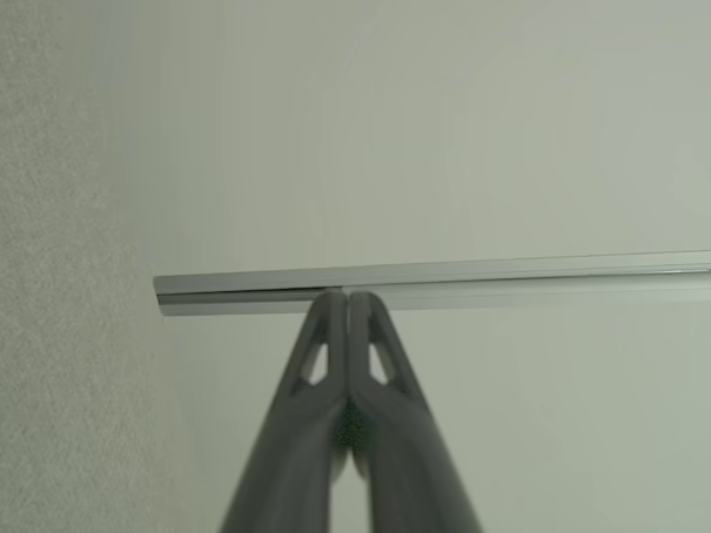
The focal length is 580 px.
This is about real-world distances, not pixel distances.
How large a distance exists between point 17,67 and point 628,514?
997mm

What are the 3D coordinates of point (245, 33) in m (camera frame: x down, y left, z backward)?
(-0.255, 0.120, -0.628)

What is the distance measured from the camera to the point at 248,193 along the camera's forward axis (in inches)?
27.67

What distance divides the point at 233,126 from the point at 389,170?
0.622ft

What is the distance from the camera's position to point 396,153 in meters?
0.679

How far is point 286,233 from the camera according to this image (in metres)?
0.723

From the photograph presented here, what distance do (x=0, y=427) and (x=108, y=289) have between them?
0.121 metres

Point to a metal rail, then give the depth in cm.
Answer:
[610, 276], 73.4 cm

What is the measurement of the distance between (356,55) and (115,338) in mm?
426

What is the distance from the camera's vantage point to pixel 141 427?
14.59 inches

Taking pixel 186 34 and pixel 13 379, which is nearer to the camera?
pixel 13 379

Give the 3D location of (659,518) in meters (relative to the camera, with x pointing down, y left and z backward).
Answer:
(0.403, -0.486, -0.902)

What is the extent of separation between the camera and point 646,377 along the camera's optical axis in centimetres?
79.8

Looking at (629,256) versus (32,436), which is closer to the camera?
(32,436)

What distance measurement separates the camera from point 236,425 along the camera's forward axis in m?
0.848

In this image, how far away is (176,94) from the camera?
0.656 meters

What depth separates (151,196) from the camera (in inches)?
27.80

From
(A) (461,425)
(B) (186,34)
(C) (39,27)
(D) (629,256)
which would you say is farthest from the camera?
(A) (461,425)
